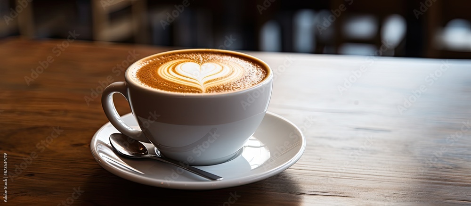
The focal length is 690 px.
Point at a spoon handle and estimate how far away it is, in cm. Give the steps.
Position in the image: (189, 168)
Edges: (149, 155), (222, 179)
Size in the image = √((222 - 149)² + (179 - 155)²) = 77 px
Real size ≈ 5.4 cm
Depth = focal length × real size / size in the image = 690 × 5.4 / 77 = 48.4 cm
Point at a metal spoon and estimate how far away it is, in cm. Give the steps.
Position in the image: (143, 152)
Edges: (109, 139), (222, 179)
Size in the image = √((222 - 109)² + (179 - 139)²) = 120 px
Real size ≈ 9.0 cm
Depth = focal length × real size / size in the image = 690 × 9.0 / 120 = 51.8 cm
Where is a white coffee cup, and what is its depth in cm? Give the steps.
Position in the image: (192, 117)
Edges: (106, 114), (263, 117)
Size in the image = √((263 - 106)² + (117 - 114)²) = 157 px
Real size ≈ 11.3 cm
Depth = focal length × real size / size in the image = 690 × 11.3 / 157 = 49.7 cm
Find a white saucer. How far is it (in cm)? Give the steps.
Position in the image: (235, 172)
Edges: (101, 164), (303, 151)
Size in the image = √((303 - 101)² + (164 - 151)²) = 202 px
Real size ≈ 14.8 cm
Depth = focal length × real size / size in the image = 690 × 14.8 / 202 = 50.6 cm
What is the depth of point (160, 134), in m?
0.500
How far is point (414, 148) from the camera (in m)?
0.550
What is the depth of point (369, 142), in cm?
56.1
